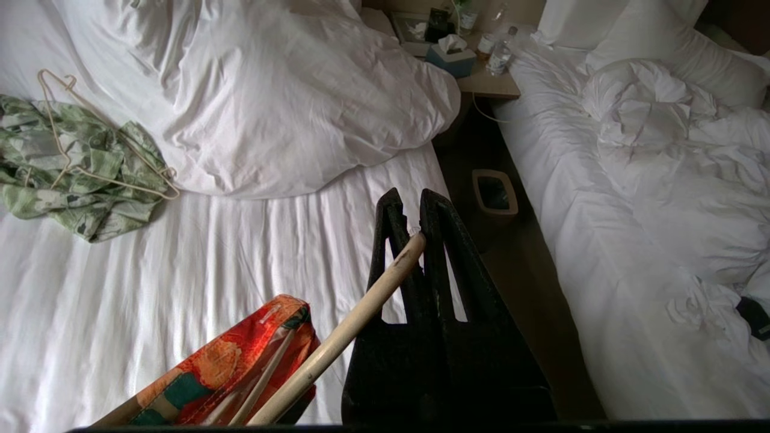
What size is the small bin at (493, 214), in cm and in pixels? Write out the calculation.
True size ≈ 29.3 cm
Edges: (491, 244), (496, 171)
Size in pixels = √((496 - 491)² + (244 - 171)²) = 73 px
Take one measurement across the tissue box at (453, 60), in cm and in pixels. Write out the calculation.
True size ≈ 18.2 cm
Edges: (428, 51), (472, 67)
Size in pixels = √((472 - 428)² + (67 - 51)²) = 47 px
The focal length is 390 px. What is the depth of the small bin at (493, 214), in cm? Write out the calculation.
Distance = focal length · true size / size in pixels = 390 · 29.3 / 73 = 156.5 cm
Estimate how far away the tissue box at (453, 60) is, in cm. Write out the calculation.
Distance = focal length · true size / size in pixels = 390 · 18.2 / 47 = 151.0 cm
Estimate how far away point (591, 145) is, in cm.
129.0
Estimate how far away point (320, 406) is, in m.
0.684
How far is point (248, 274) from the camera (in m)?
0.805
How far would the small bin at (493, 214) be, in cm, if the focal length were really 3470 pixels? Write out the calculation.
Distance = focal length · true size / size in pixels = 3470 · 29.3 / 73 = 1392.8 cm
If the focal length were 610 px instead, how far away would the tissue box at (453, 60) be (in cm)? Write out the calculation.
Distance = focal length · true size / size in pixels = 610 · 18.2 / 47 = 236.2 cm
